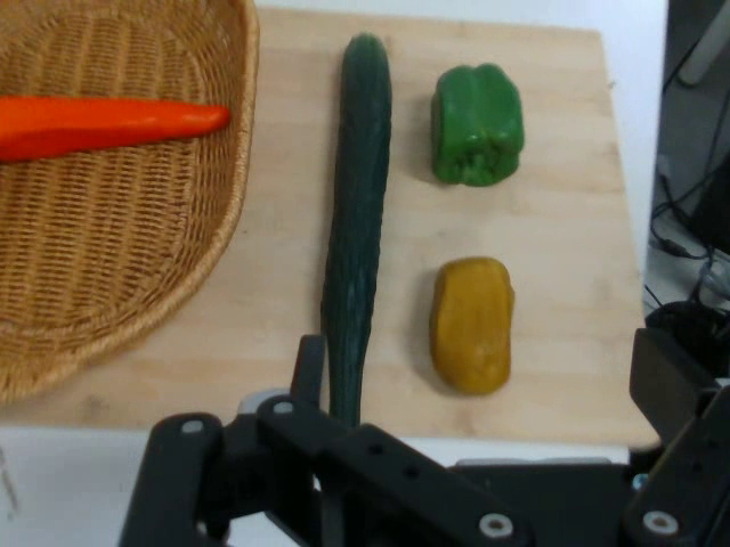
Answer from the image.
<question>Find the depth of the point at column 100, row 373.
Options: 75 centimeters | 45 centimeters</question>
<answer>45 centimeters</answer>
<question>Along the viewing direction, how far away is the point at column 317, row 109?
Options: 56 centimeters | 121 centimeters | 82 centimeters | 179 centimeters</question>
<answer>56 centimeters</answer>
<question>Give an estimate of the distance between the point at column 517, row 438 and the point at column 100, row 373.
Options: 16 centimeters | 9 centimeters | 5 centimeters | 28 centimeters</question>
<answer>28 centimeters</answer>
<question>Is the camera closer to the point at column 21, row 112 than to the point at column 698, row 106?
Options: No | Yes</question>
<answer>Yes</answer>
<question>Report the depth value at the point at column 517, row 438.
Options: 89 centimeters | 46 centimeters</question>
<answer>46 centimeters</answer>
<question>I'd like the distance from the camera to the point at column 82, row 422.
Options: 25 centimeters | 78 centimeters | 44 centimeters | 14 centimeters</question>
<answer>44 centimeters</answer>
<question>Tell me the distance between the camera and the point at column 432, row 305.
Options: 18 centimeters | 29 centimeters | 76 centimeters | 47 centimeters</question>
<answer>47 centimeters</answer>
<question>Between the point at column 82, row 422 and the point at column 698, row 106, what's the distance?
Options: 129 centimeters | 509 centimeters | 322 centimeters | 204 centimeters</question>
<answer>129 centimeters</answer>
